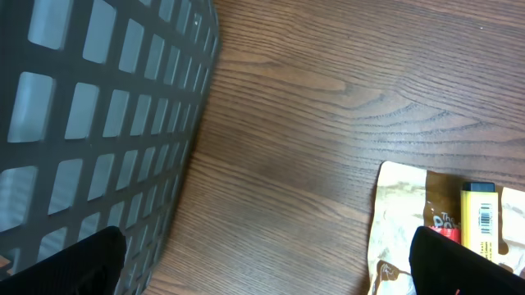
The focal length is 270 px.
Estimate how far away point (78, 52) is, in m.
0.10
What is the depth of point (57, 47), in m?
0.09
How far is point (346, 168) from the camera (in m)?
0.28
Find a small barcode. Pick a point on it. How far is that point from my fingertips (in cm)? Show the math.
Where the fingertips would meet: pixel (261, 242), depth ≈ 9.5 cm
Small barcode: pixel (486, 209), depth ≈ 22.1 cm
Forward = object depth − fingertip depth = 22.1 − 9.5 = 12.6 cm
Right of the fingertips ≈ 18.7 cm
Down from the fingertips ≈ 1.7 cm
Total distance = √(forward² + right² + down²) = √(12.6² + 18.7² + 1.7²) = 22.6 cm
